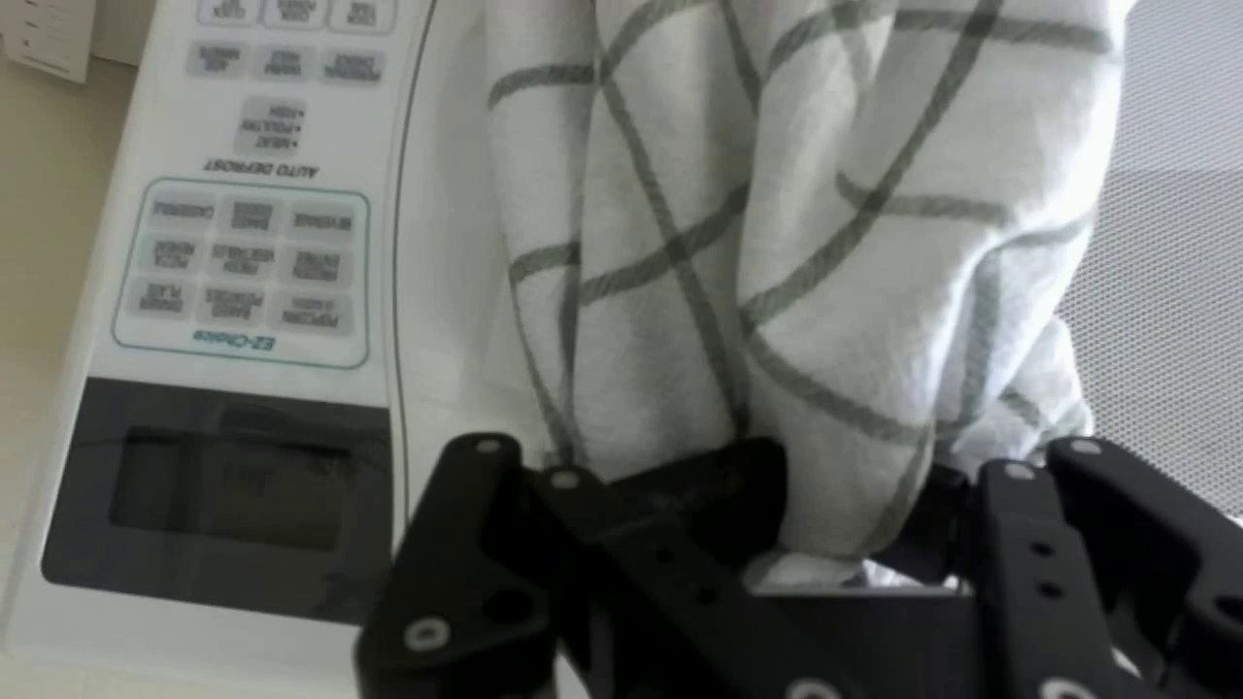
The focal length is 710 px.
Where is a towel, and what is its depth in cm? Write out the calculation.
Location: (800, 171)
Edge pixels: (513, 290), (1064, 290)
Apparent size = 1064 - 513 = 551 px
True size: about 10.0 cm
Distance from the camera = focal length * true size / apparent size = 710 * 10.0 / 551 = 12.9 cm
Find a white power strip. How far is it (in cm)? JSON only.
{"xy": [41, 42], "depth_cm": 43.6}
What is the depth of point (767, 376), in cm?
12.6
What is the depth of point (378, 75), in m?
0.18
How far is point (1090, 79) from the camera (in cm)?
11.4
